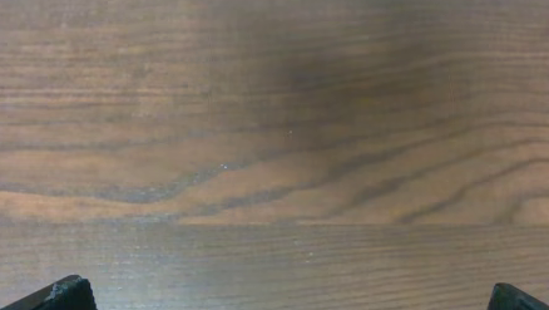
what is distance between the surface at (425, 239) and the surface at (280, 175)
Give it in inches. 4.1 inches
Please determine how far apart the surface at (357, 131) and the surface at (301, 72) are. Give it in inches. 2.2 inches
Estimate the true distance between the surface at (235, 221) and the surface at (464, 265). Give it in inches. 6.0 inches
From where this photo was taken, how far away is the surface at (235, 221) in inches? 10.2 inches
